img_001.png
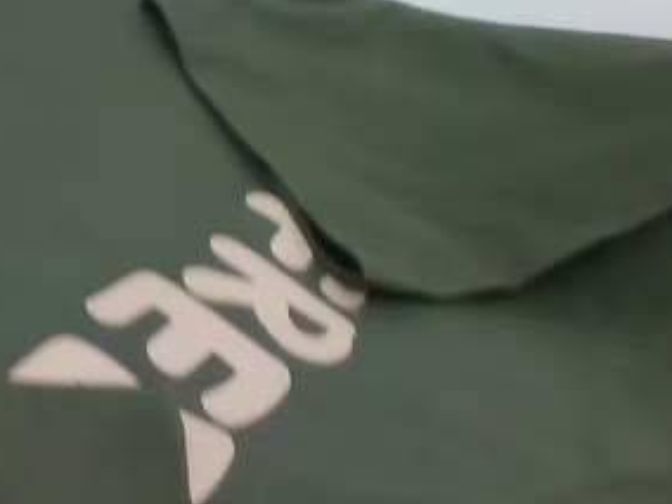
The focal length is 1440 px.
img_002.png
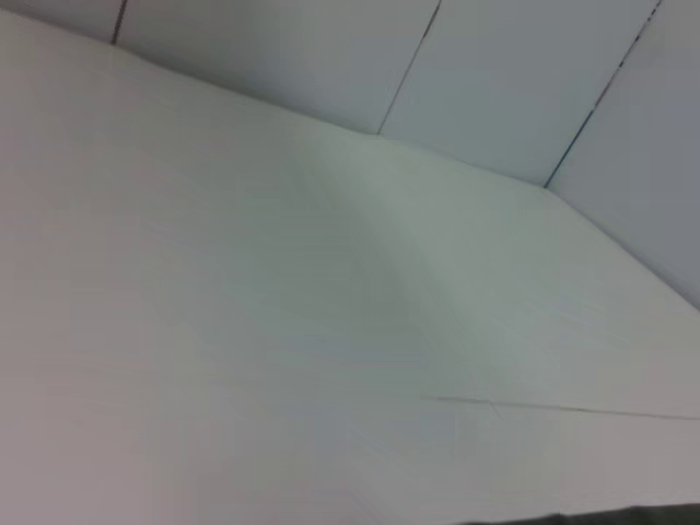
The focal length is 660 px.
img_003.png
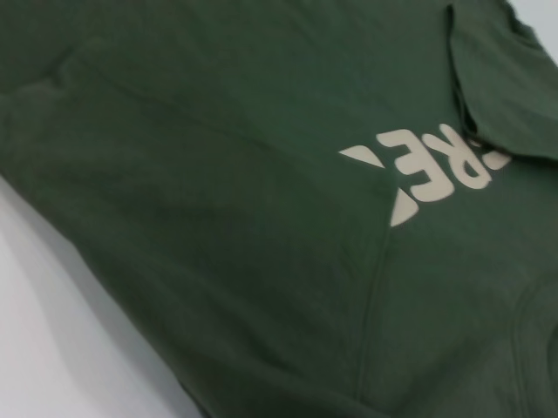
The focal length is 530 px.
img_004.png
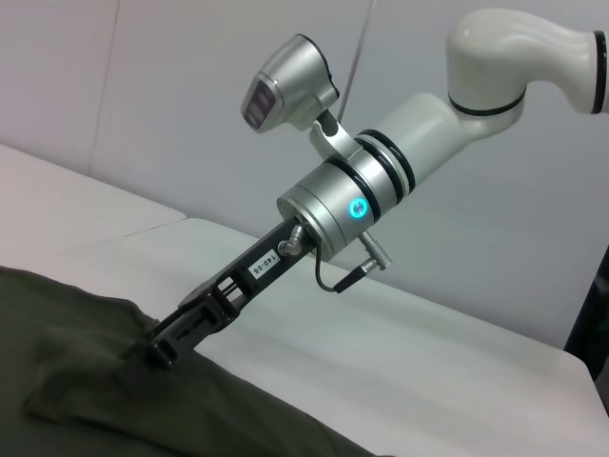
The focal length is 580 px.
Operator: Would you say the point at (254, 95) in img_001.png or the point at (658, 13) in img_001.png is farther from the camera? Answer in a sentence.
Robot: Checking the point at (254, 95) in img_001.png against the point at (658, 13) in img_001.png, the farther from the camera turns out to be the point at (658, 13) in img_001.png.
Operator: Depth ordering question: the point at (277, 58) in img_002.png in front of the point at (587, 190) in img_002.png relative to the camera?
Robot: yes
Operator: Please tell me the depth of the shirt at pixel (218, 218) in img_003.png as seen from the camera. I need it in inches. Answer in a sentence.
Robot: The estimated depth of the shirt at pixel (218, 218) in img_003.png from the camera is 9.5 inches.
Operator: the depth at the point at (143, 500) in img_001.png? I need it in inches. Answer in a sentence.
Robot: The point at (143, 500) in img_001.png has a depth from the camera of 12.6 inches.
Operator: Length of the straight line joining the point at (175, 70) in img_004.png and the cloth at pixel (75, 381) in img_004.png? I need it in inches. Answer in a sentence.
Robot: The distance of the point at (175, 70) in img_004.png from the cloth at pixel (75, 381) in img_004.png is about 23.5 inches.
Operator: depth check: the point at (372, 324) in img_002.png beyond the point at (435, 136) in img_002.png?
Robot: no
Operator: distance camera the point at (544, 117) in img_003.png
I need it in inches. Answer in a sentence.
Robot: The z-distance from the camera to the point at (544, 117) in img_003.png is 16.4 inches.
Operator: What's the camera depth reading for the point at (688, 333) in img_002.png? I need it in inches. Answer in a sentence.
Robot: The distance between the lens and the point at (688, 333) in img_002.png is 33.7 inches.
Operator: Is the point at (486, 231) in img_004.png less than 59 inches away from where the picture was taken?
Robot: yes
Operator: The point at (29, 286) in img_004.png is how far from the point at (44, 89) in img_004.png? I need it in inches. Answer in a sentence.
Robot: The estimated distance from the point at (29, 286) in img_004.png to the point at (44, 89) in img_004.png is 21.6 inches.
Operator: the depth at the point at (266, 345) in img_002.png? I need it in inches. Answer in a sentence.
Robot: Looking through the camera, the point at (266, 345) in img_002.png is about 17.2 inches away.
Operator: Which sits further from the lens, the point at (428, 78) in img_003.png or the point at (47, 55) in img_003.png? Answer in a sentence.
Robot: Comparing the point at (428, 78) in img_003.png and the point at (47, 55) in img_003.png, the more distant object is the point at (428, 78) in img_003.png.
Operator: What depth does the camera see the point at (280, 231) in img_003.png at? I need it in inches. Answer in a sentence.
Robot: From the lens, the point at (280, 231) in img_003.png is about 9.9 inches away.
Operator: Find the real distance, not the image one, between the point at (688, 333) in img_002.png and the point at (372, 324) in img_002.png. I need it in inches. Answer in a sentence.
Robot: As the crow flies, the point at (688, 333) in img_002.png to the point at (372, 324) in img_002.png is 21.0 inches.
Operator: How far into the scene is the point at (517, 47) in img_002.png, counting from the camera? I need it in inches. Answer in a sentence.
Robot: The camera is separated from the point at (517, 47) in img_002.png by 40.1 inches.
